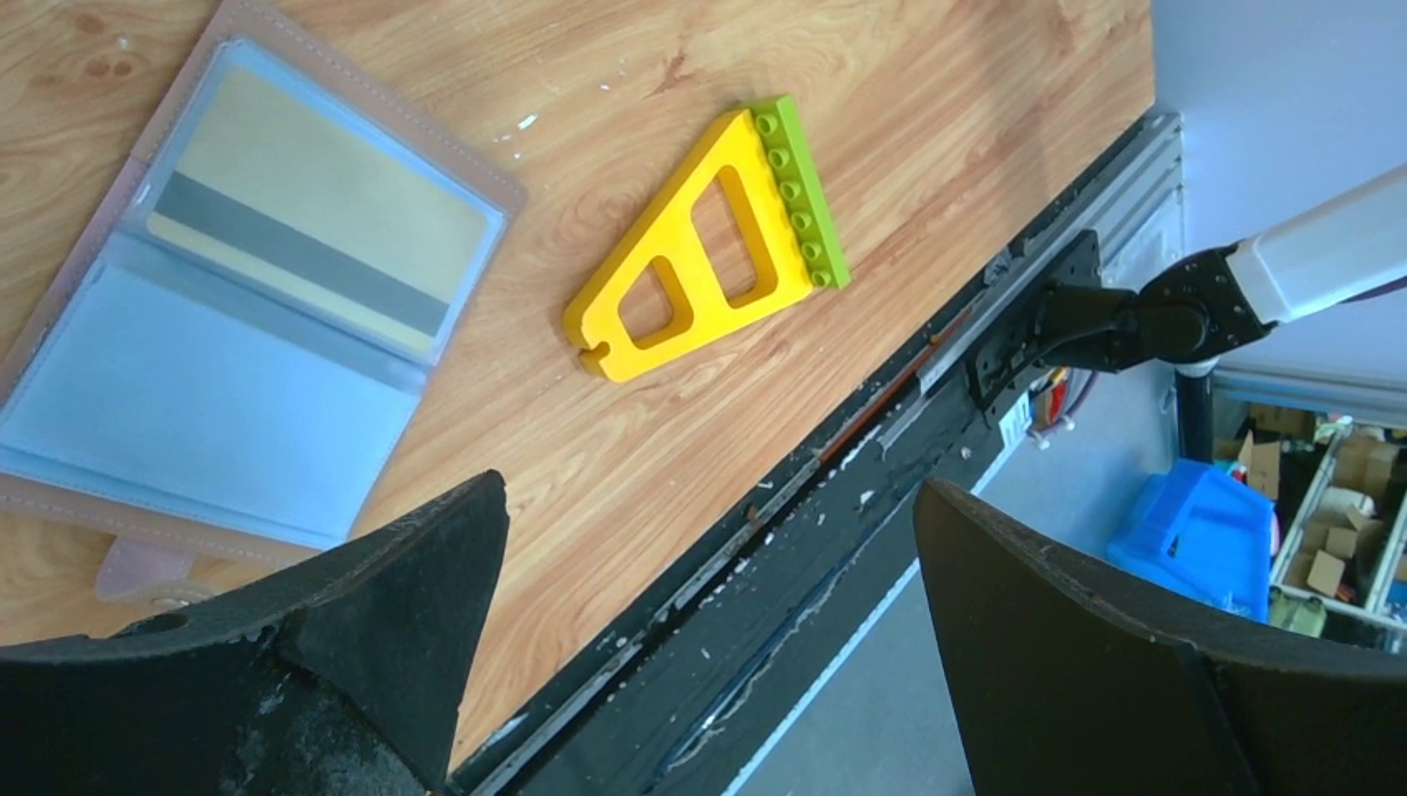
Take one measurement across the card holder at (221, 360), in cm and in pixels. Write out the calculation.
Real span ≈ 15.6 cm
Opposite edges: (124, 533), (389, 96)
Apparent span = √((389 − 124)² + (533 − 96)²) = 511 px
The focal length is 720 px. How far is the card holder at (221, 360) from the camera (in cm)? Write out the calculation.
Distance = focal length × real span ÷ apparent span = 720 × 15.6 ÷ 511 = 22.0 cm
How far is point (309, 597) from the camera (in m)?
0.082
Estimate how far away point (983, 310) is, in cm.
51.4
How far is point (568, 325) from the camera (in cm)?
29.2
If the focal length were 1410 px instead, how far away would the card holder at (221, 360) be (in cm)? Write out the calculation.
Distance = focal length × real span ÷ apparent span = 1410 × 15.6 ÷ 511 = 43.0 cm
